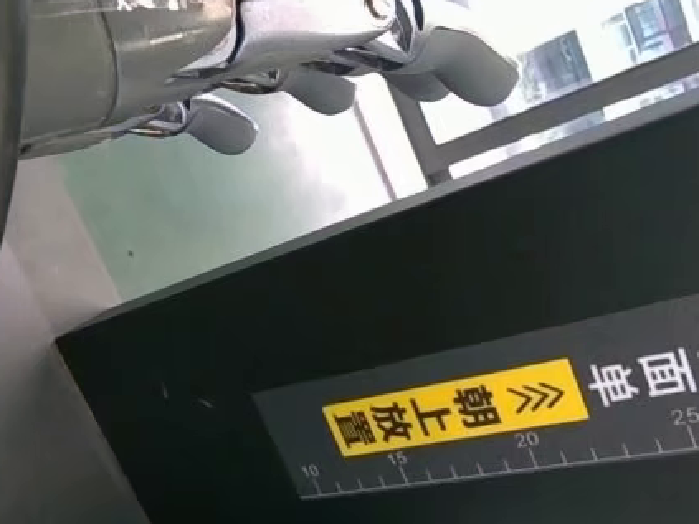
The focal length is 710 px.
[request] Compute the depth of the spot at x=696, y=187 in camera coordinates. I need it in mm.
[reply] Along the camera's viewing axis, the spot at x=696, y=187 is 185 mm out.
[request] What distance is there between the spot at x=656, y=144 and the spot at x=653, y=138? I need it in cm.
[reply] As the crow flies, the spot at x=656, y=144 to the spot at x=653, y=138 is 0.2 cm.
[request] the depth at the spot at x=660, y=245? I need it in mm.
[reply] From the lens, the spot at x=660, y=245 is about 193 mm away.
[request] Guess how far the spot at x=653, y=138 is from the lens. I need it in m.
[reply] The camera is separated from the spot at x=653, y=138 by 0.186 m.
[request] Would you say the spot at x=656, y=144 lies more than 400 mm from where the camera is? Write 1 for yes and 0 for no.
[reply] 0
